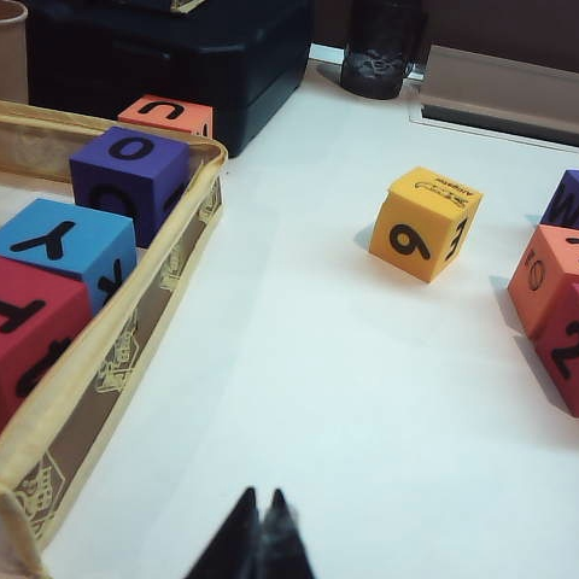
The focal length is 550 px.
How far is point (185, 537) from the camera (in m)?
0.205
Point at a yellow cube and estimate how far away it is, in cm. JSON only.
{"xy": [430, 210], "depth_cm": 33.6}
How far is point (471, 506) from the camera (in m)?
0.234
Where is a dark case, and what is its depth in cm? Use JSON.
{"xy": [234, 54], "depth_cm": 40.4}
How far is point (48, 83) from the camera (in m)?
0.423
